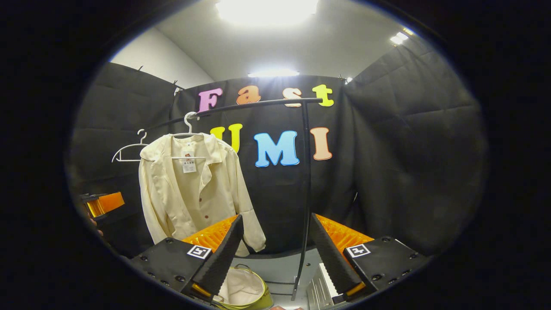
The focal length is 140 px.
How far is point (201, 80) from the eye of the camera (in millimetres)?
1982

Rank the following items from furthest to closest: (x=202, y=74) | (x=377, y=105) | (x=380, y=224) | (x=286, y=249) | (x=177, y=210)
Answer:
(x=202, y=74)
(x=286, y=249)
(x=377, y=105)
(x=380, y=224)
(x=177, y=210)

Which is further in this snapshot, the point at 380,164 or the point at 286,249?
the point at 286,249

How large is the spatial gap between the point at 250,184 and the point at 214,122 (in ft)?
2.278

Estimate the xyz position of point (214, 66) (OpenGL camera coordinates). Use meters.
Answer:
(-1.218, 2.016, -1.888)

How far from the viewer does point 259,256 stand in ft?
3.298

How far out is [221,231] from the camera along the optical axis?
3.92 inches

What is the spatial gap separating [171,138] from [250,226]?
52.2 centimetres

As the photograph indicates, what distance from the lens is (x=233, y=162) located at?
536 mm

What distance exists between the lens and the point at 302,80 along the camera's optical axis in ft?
3.761

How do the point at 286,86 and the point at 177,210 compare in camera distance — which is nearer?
the point at 177,210

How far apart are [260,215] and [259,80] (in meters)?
1.403

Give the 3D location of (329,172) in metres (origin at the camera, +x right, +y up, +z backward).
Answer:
(0.433, -0.136, -1.064)

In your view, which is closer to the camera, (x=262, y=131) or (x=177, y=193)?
(x=177, y=193)

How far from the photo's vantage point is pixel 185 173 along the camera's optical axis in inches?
16.52

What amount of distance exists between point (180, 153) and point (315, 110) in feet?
3.509

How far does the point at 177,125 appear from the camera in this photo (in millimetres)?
1049

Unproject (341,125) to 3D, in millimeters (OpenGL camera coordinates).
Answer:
(553, 315, -1058)

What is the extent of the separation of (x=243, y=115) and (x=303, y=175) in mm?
751

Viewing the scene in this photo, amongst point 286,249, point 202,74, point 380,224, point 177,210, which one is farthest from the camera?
point 202,74

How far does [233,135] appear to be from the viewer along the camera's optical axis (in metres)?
1.080

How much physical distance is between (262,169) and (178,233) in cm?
79.4

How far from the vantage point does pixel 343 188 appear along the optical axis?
3.418ft
